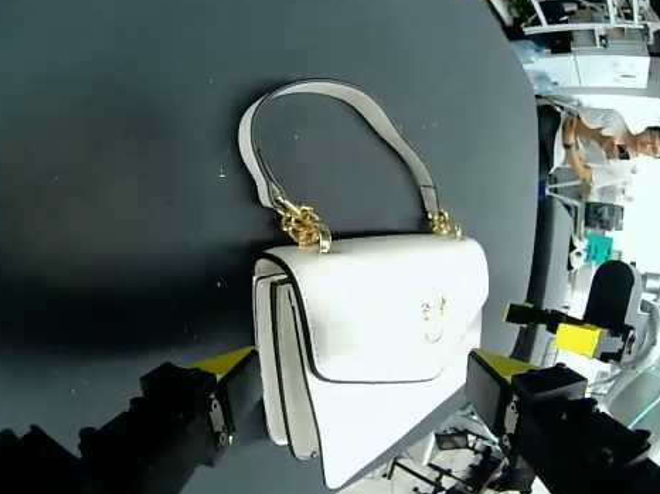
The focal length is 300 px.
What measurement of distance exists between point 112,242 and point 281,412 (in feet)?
0.441

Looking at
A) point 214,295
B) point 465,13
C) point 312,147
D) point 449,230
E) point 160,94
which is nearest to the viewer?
point 160,94

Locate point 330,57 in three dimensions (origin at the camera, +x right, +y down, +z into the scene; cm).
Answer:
(-0.3, -12.7, 17.3)

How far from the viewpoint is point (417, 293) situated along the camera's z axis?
173mm

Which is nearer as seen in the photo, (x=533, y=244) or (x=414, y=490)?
(x=533, y=244)

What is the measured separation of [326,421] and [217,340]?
0.232 ft

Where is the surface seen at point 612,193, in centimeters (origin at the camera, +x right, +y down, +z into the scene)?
(420.1, -84.8, 295.0)

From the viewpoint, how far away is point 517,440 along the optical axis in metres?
0.059

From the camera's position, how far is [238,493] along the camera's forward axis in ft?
0.523

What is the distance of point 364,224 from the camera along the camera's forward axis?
0.697ft

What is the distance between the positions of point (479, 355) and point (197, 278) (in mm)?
132

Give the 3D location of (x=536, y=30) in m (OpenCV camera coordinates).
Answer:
(2.292, -2.575, 2.167)

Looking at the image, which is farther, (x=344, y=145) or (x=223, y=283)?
(x=344, y=145)

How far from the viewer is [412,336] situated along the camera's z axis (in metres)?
0.168

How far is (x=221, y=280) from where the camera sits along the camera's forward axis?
149 mm

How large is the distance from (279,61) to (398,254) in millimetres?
137

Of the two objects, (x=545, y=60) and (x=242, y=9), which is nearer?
(x=242, y=9)

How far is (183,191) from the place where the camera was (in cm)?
13.1

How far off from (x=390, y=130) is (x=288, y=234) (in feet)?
0.346

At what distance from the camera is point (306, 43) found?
0.159 metres

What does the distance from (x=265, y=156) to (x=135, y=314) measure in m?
0.107

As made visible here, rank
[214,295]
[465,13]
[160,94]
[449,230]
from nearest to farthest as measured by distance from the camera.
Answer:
[160,94] → [214,295] → [449,230] → [465,13]

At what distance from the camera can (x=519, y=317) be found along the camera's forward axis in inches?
10.80
